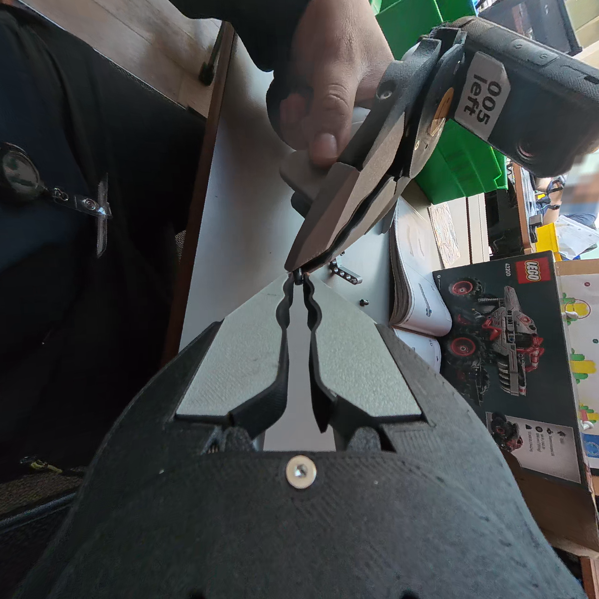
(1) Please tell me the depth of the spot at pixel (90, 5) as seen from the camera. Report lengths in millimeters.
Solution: 806 mm.
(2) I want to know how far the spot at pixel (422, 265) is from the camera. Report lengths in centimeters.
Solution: 38.1 cm.
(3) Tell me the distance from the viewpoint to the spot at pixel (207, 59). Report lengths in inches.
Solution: 41.5 in.
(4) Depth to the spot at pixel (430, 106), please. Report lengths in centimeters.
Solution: 14.4 cm.
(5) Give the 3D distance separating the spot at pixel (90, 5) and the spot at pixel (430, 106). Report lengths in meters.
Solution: 1.299 m.
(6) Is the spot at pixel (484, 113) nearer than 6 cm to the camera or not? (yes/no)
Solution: No.
